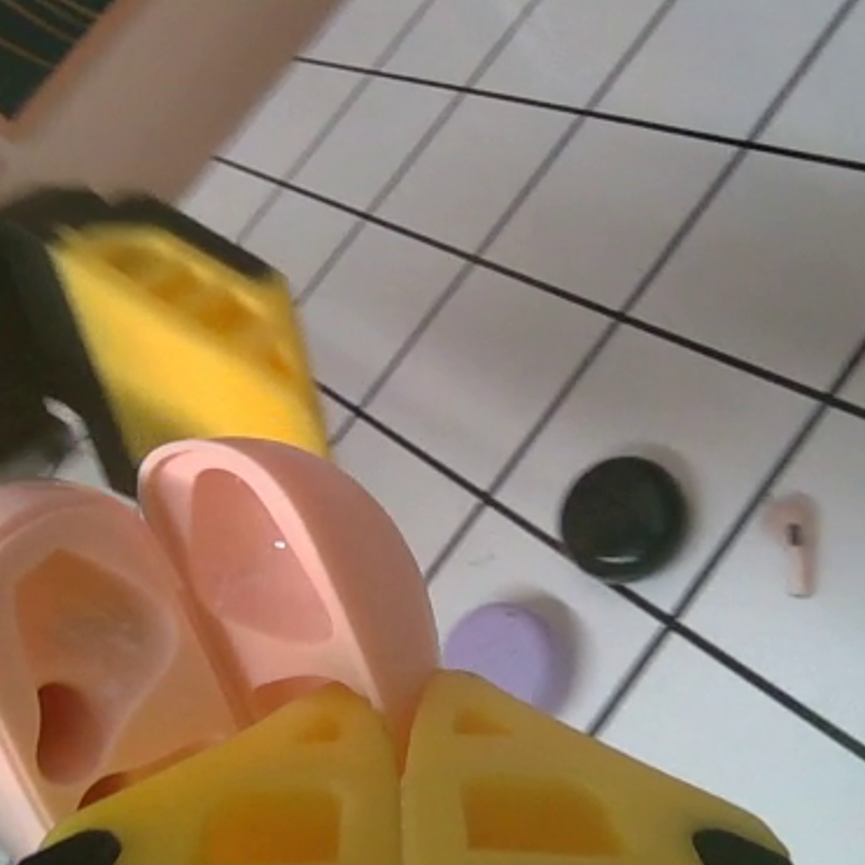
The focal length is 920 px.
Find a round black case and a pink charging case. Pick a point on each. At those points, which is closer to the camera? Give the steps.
Round black case: pixel (623, 516), depth: about 34.0 cm
Pink charging case: pixel (141, 607), depth: about 8.5 cm
Compare the depths: 8.5 < 34.0
Closer: pink charging case
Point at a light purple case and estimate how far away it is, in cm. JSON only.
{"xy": [511, 644], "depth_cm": 33.7}
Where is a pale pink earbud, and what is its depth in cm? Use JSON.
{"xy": [791, 544], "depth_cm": 30.5}
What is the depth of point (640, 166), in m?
0.45
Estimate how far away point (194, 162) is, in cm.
74.5
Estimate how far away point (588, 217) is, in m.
0.45
